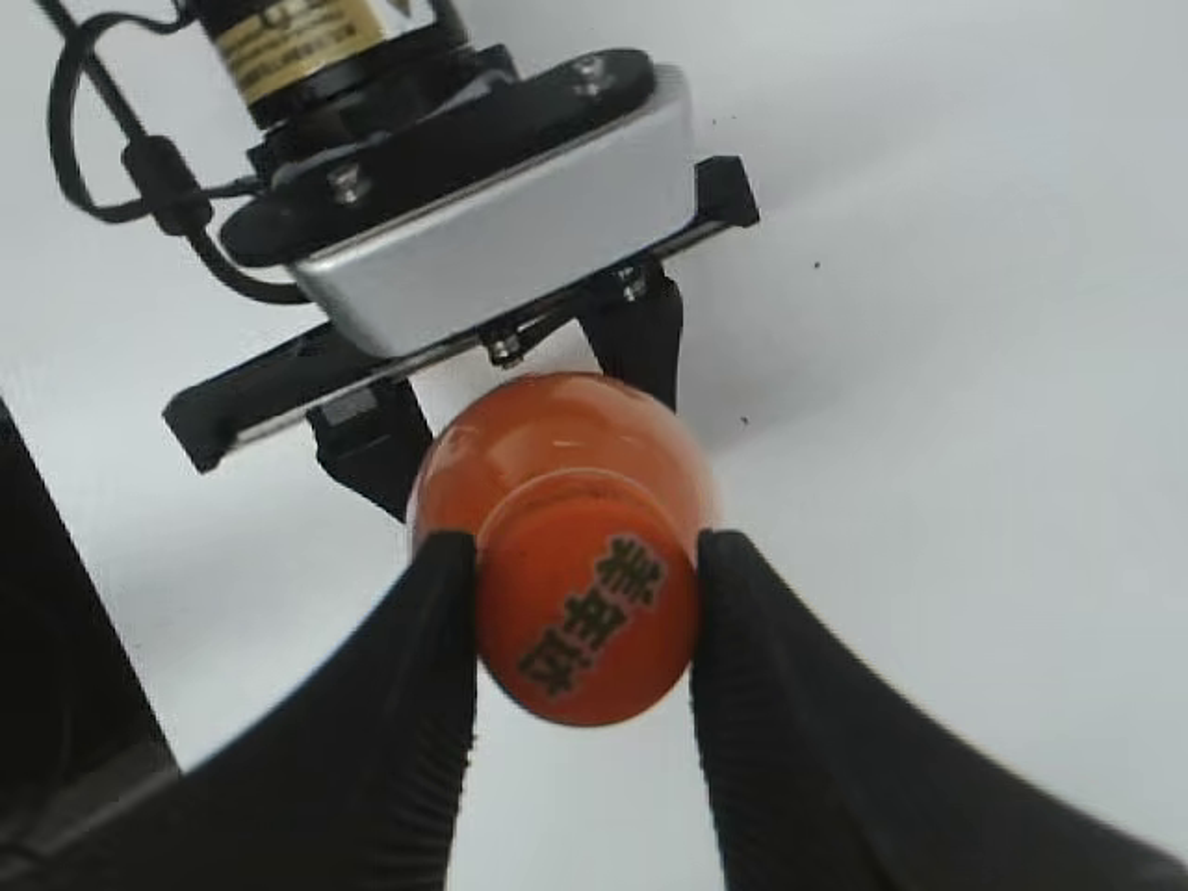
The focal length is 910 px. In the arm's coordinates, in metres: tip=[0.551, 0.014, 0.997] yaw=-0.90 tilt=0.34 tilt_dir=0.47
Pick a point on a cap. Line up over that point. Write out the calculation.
Cap: at (585, 620)
Going straight down, the gripper lands at: (589, 604)
Offset right in the image ≈ -0.002 m
Offset up in the image ≈ 0.001 m
Image right, in the arm's axes = (cos(yaw), sin(yaw)) = (cos(-0.90), sin(-0.90)) = (0.622, -0.783)
Image up, in the arm's axes = (-sin(yaw), cos(yaw)) = (0.783, 0.622)
Move = offset right × image right + offset up × image up = -0.002 × (0.622, -0.783) + 0.001 × (0.783, 0.622) = (0.000, 0.002) m
Goal = tip + move = (0.551, 0.014) + (0.000, 0.002) = (0.551, 0.016) m
Length of the move = √(0.000² + 0.002²) = 0.002 m
Lined up already (within 0.02 m)? 0.002 < 0.02, so yes
